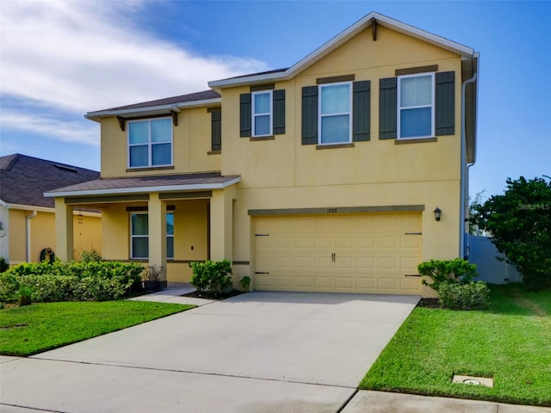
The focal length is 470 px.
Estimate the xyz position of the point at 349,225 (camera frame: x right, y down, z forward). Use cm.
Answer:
(207, 55, 1311)

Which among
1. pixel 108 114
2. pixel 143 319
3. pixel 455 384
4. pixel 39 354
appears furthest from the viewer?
pixel 108 114

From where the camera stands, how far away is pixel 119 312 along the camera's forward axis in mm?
10055

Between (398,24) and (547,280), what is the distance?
7899 millimetres

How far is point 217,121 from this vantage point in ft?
50.2

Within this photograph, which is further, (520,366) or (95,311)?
(95,311)

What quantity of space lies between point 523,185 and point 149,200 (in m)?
10.7

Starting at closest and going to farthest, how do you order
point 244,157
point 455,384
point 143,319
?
point 455,384 < point 143,319 < point 244,157

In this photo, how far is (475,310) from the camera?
10.3 m

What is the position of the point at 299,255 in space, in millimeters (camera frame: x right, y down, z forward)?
(692, 1446, 13594)

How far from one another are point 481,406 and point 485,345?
252 cm

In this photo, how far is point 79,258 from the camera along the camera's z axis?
1797 centimetres

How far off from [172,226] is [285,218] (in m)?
4.65

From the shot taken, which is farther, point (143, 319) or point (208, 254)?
point (208, 254)

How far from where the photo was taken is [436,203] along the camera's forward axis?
39.7 ft

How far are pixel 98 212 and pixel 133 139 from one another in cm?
749

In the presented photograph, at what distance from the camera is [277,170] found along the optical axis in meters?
13.6

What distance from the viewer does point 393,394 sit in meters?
5.20

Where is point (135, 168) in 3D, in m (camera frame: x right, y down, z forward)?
(-4.92, -1.35, 16.36)

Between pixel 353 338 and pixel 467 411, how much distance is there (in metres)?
3.15

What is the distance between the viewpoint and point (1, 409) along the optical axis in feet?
16.3

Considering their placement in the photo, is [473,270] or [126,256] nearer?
[473,270]

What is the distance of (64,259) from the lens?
14805 mm
